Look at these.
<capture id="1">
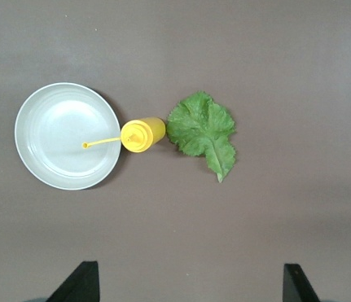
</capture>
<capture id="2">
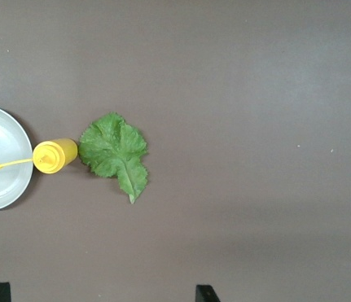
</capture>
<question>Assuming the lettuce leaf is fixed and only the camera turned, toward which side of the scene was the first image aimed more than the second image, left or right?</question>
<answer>Left</answer>
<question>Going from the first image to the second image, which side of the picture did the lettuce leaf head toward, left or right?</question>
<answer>Left</answer>
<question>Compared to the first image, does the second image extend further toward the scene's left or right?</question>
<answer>Right</answer>
